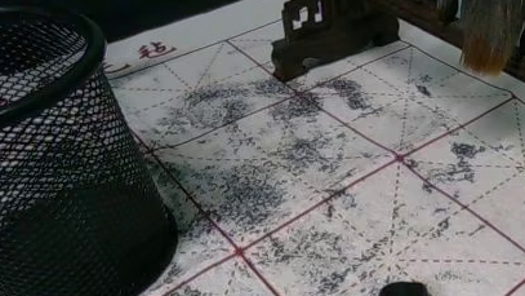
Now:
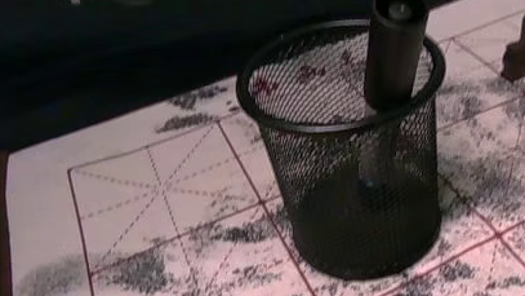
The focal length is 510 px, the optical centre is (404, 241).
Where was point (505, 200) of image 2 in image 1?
[253, 211]
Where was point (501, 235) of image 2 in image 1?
[243, 252]
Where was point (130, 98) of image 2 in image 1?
out of view
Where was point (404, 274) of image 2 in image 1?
out of view
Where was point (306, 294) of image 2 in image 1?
out of view
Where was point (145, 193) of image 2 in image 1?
out of view
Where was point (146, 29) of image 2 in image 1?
out of view
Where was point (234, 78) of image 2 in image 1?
out of view
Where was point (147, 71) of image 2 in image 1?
out of view
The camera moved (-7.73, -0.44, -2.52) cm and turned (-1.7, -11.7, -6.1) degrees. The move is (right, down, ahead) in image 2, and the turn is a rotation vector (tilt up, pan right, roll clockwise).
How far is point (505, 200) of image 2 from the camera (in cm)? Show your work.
Match in image 1: (253, 211)
Lens distortion: small
Without the rotation = (253, 211) rotated by (1.7, 11.7, 6.1) degrees = (365, 187)
Disparity in x = 365 − 505 = -140 px
Pixels from centre = 365 − 404 = -39 px
Depth = (focal length × move right − pixels from centre × move ahead) / disparity = (510 × (-7.73) − (-39) × (-2.52)) / (-140) = (-3942.3 − 98.28) / (-140) = -4040.58 / (-140) = 28.9 cm
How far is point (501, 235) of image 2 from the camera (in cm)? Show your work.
Match in image 1: (243, 252)
Lens distortion: small
Without the rotation = (243, 252) rotated by (1.7, 11.7, 6.1) degrees = (352, 226)
Disparity in x = 352 − 501 = -149 px
Pixels from centre = 352 − 404 = -52 px
Depth = (focal length × move right − pixels from centre × move ahead) / disparity = (510 × (-7.73) − (-52) × (-2.52)) / (-149) = (-3942.3 − 131.04) / (-149) = -4073.34 / (-149) = 27.3 cm
